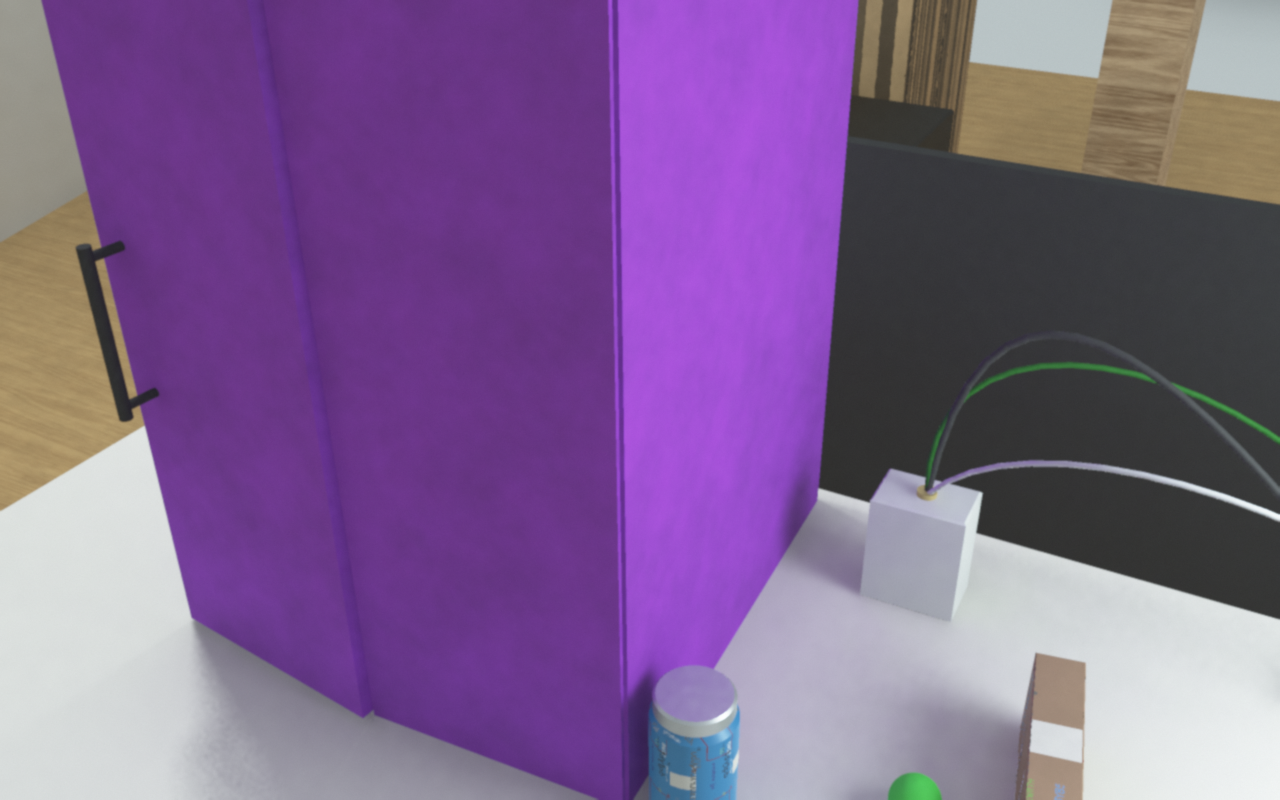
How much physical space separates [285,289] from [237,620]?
1.260 ft

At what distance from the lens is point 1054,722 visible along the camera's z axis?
91.3 cm

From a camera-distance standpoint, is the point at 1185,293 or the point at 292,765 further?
the point at 1185,293

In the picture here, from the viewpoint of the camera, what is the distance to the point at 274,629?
1.055m

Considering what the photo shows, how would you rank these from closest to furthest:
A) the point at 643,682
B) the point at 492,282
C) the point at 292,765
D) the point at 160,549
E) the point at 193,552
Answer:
the point at 492,282 < the point at 643,682 < the point at 292,765 < the point at 193,552 < the point at 160,549

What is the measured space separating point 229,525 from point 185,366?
0.146 metres

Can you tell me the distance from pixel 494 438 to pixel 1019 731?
51.3 cm

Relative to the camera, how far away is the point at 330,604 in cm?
98.1

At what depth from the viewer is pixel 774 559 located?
1192mm

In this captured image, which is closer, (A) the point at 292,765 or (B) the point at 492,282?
(B) the point at 492,282

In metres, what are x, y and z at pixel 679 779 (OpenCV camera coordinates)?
(0.028, 0.272, 0.890)

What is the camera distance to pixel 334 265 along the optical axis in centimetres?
81.8

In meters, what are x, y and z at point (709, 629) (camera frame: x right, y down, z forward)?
(0.058, 0.193, 1.045)

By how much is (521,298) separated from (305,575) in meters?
0.357

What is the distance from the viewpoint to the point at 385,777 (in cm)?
97.9

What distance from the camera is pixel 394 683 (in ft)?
3.295

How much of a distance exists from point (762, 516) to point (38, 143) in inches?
133.59

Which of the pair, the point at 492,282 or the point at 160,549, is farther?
the point at 160,549

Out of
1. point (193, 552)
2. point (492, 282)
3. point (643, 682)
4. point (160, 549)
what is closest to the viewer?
point (492, 282)

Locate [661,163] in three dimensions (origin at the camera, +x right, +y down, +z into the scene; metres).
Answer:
(0.013, -0.142, 0.744)

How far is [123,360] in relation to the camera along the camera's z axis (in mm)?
3020

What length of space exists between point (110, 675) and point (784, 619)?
0.597 metres

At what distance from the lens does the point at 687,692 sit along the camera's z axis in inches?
35.03
